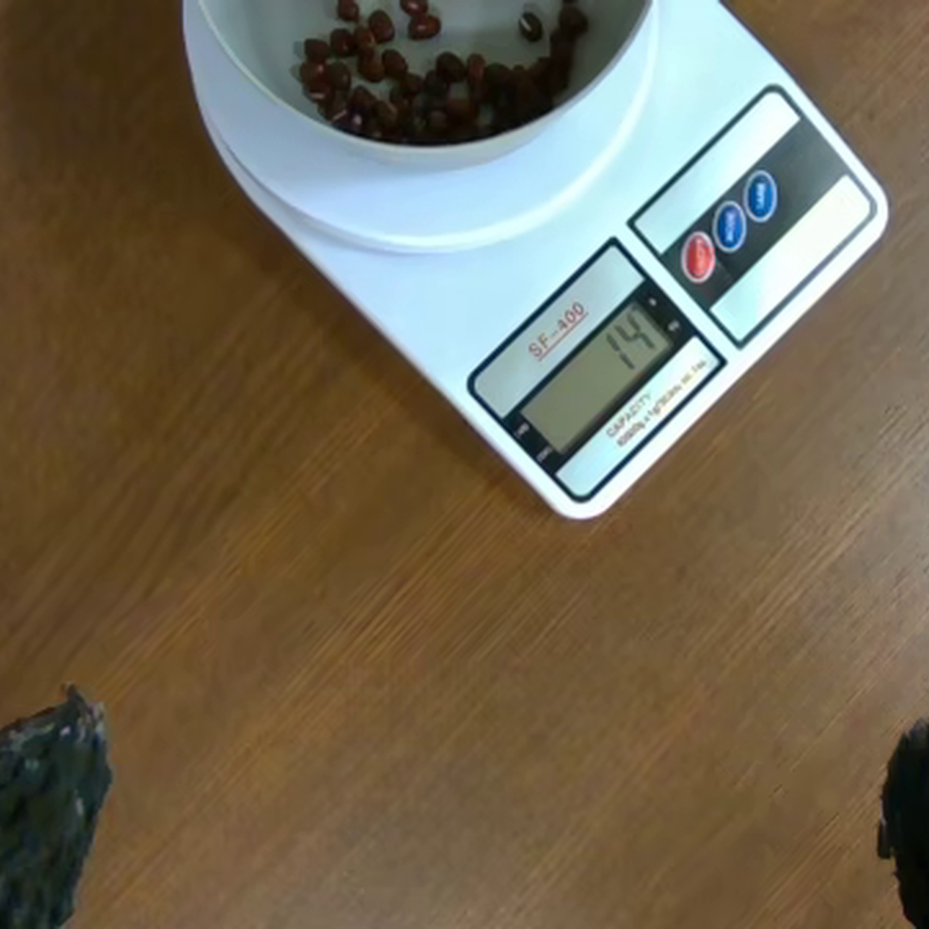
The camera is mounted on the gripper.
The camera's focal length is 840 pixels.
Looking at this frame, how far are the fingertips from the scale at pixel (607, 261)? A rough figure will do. About 20cm straight-line.
